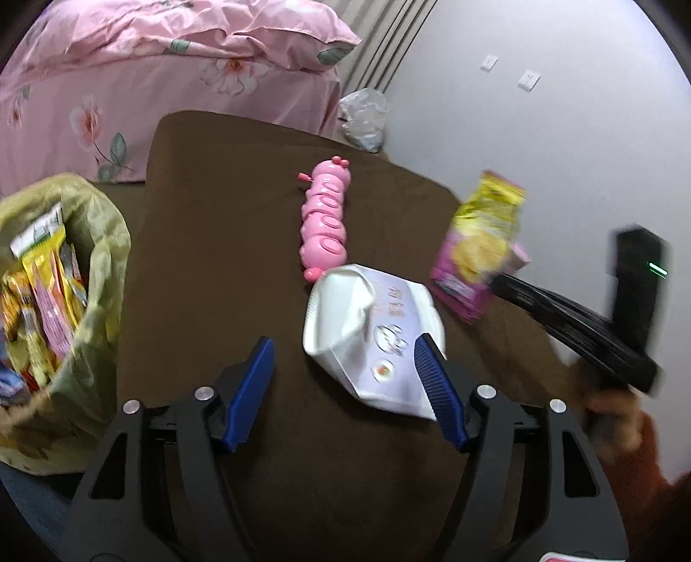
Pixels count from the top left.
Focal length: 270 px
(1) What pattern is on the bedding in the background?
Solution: The bedding has a pattern of flowers with green leaves.
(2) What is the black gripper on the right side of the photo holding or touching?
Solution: A yellow and pink packet
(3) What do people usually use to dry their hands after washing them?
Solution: A towel
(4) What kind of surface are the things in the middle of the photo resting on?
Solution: They are resting on a dark brown surface.
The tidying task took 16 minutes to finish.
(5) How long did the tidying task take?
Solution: The tidying task took 16 minutes.
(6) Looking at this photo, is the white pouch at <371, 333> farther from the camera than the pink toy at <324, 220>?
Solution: no
